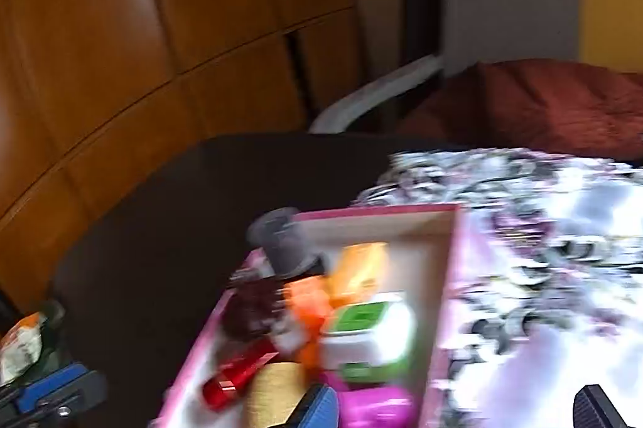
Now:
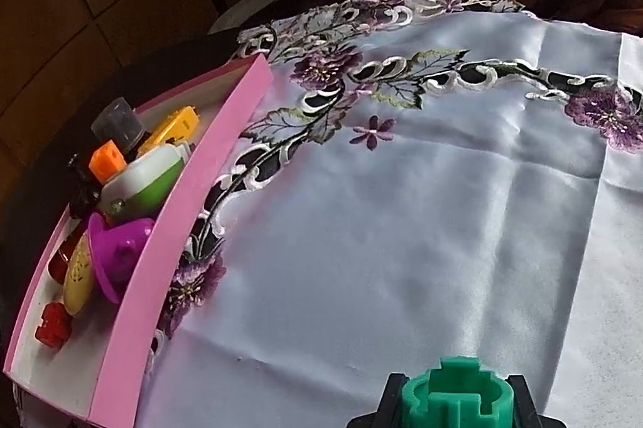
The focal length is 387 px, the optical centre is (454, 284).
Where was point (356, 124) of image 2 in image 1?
[587, 314]
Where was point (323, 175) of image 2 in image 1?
[574, 365]
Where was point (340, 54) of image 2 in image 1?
[527, 216]
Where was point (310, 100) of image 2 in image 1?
[520, 270]
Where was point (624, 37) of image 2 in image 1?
out of view
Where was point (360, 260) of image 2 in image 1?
out of view
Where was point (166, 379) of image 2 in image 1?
out of view
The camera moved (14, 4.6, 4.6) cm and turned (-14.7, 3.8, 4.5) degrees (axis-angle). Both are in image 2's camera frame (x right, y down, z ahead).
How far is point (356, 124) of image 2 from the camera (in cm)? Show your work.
Same point in image 1: (587, 314)
Lens distortion: too large to triangulate
Estimated depth ≈ 22.5 cm
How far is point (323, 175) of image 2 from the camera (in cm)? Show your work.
Same point in image 1: (574, 365)
Lens distortion: too large to triangulate
Estimated depth ≈ 20.7 cm
